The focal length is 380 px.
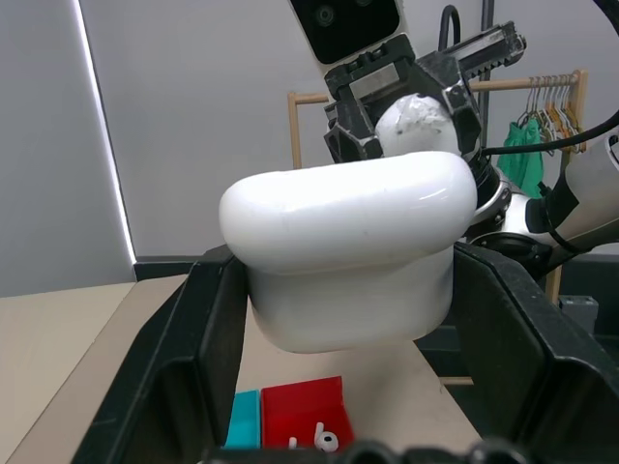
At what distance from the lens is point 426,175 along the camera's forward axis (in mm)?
75

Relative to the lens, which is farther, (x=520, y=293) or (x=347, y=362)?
(x=347, y=362)

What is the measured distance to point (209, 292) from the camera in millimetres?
74

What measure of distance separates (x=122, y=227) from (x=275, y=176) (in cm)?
145.8

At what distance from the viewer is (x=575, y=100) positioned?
0.88 m

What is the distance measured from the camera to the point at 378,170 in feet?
0.25

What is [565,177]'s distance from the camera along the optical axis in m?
0.29

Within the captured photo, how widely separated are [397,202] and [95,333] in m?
0.56

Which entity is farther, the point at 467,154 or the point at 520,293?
the point at 467,154

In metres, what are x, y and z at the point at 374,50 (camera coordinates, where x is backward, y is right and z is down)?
(-0.167, 0.028, -0.081)

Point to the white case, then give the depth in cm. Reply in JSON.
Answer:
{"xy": [348, 251], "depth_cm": 7.6}

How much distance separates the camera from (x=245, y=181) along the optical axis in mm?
81

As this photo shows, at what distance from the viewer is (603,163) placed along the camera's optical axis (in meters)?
0.26

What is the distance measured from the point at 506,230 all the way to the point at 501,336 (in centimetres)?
27.3

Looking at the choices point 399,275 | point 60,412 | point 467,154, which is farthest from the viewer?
point 60,412

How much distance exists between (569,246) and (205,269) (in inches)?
12.42

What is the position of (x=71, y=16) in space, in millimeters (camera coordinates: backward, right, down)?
(-1144, -733, -668)

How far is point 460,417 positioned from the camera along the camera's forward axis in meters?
0.33
